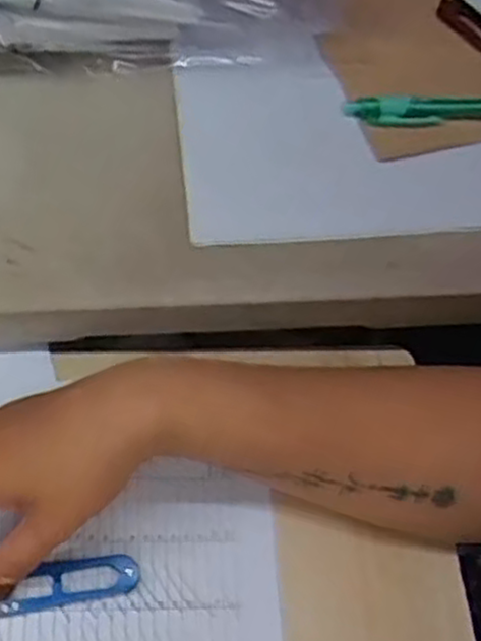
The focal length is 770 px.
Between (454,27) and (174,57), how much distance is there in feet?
0.589

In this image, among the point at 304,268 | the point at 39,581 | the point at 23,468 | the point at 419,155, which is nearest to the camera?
the point at 23,468

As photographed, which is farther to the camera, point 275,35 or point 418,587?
point 275,35

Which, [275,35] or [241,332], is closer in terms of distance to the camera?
[241,332]

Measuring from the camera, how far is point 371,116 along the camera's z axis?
0.472 meters

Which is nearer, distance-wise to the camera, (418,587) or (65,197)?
(418,587)

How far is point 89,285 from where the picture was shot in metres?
0.405

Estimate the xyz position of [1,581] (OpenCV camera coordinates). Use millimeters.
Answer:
(-114, 124, 345)

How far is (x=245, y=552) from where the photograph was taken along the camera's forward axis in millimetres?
384

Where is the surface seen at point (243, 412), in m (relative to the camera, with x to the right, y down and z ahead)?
(0.001, 0.042, 0.343)

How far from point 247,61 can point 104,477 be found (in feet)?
0.931

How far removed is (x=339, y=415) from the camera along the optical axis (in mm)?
355

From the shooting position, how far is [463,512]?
0.367m

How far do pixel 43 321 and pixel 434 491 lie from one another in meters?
0.217

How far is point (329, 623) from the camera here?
0.372 meters

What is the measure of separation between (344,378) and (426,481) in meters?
0.062

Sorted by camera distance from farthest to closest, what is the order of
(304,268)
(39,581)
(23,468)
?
1. (304,268)
2. (39,581)
3. (23,468)

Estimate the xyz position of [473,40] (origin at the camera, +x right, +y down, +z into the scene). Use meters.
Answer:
(0.143, -0.172, 0.516)

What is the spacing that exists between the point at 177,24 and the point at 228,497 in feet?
0.904

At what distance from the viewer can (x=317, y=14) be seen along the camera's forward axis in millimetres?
478

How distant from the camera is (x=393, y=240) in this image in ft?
1.421

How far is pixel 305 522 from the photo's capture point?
397 mm

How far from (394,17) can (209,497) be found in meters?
0.331
